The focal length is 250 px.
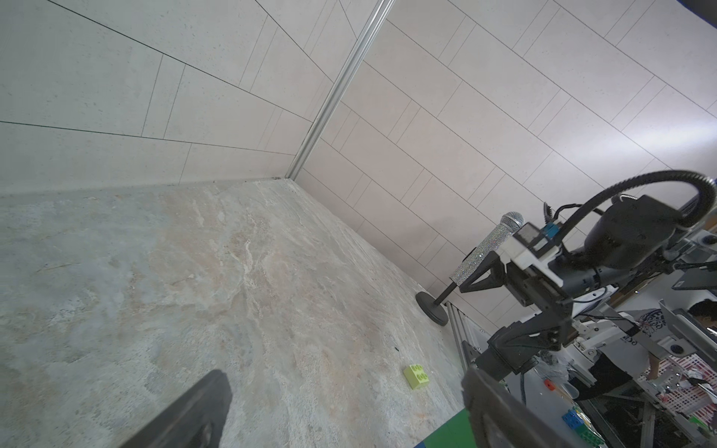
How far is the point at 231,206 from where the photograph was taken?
0.53 meters

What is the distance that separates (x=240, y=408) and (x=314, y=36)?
2.180 feet

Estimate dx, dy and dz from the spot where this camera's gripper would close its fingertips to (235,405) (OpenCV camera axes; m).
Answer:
(-0.119, 0.119, 0.162)

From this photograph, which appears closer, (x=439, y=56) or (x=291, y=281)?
(x=291, y=281)

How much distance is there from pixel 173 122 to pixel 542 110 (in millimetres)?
893

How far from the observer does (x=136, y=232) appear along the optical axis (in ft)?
1.13

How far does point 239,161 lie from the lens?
616 mm

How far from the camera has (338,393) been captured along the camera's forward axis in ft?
1.10

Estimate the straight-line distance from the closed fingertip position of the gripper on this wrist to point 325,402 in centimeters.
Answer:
27.1

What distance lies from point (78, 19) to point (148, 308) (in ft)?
0.96

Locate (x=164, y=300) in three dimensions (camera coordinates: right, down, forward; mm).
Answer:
(-222, 78, 298)

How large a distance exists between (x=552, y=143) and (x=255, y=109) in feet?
2.65

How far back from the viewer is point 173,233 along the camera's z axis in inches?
15.01

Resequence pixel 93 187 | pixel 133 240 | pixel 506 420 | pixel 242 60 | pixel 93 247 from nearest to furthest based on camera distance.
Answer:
pixel 506 420
pixel 93 247
pixel 133 240
pixel 93 187
pixel 242 60

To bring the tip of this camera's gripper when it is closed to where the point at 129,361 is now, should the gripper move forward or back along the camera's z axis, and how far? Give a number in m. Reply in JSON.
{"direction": "forward", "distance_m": 0.140}

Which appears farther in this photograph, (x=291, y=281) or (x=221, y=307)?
(x=291, y=281)

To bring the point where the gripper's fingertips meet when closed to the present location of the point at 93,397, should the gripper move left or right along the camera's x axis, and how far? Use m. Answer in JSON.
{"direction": "left", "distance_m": 0.210}

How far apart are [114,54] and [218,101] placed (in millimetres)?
168

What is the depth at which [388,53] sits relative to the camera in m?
0.75

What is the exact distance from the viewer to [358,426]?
0.32 m

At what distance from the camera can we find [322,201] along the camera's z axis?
2.999 ft

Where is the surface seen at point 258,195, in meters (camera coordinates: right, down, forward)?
(-0.234, -0.082, 0.632)

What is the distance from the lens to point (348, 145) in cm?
84.6

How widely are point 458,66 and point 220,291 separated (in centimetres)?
80.6

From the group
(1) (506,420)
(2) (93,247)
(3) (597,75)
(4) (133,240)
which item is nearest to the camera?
(1) (506,420)

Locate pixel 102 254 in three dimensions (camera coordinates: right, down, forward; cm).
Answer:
(-29.2, 2.7, 29.4)
